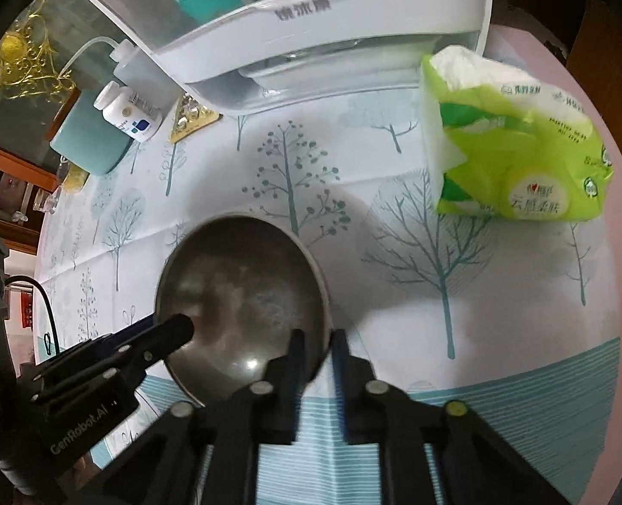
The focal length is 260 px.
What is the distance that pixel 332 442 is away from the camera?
0.464 feet

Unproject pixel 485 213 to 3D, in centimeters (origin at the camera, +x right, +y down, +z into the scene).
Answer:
(10.2, -2.5, 12.8)

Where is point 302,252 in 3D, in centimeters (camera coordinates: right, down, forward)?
(-0.4, 0.0, 12.5)

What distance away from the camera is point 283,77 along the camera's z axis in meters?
0.175

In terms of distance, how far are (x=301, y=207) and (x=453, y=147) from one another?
0.361 ft

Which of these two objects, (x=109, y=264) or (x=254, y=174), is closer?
(x=254, y=174)

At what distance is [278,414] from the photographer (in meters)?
0.067

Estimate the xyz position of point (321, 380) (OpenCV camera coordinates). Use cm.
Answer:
(0.7, 8.3, 15.4)

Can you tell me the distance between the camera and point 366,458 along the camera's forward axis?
0.433ft

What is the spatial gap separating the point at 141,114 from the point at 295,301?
0.308m

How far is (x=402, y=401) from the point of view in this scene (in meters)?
0.066

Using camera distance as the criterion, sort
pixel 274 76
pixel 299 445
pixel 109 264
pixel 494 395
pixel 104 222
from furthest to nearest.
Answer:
pixel 104 222 → pixel 109 264 → pixel 274 76 → pixel 299 445 → pixel 494 395

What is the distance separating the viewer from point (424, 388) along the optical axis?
0.440 ft

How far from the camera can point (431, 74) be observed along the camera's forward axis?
11.2 cm

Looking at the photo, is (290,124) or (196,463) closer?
(196,463)

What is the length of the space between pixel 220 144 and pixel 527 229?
0.880 feet

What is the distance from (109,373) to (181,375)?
0.060 m

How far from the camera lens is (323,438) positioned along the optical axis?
5.67 inches

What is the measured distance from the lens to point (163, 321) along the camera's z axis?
0.142 meters

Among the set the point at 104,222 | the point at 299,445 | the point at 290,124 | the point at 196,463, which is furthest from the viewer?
the point at 104,222

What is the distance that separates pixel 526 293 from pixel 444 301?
61 mm

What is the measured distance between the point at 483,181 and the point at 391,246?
0.234 feet

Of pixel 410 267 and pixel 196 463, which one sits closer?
pixel 196 463
